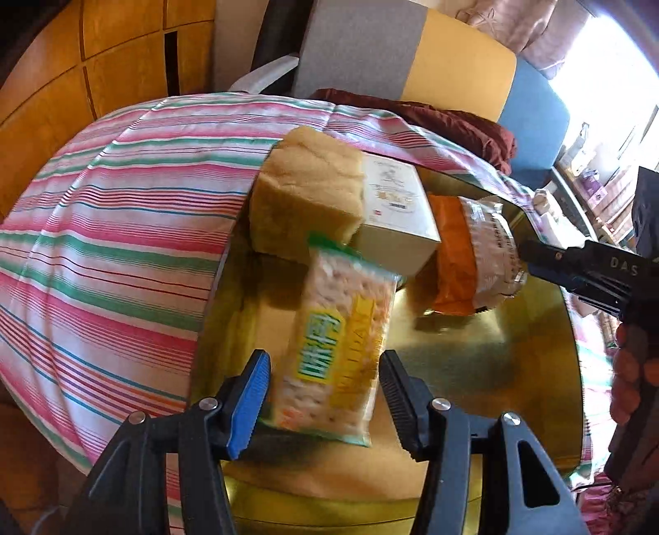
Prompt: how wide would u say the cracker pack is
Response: 4 cm

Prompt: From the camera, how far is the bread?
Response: 12 cm

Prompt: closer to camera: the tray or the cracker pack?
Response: The cracker pack

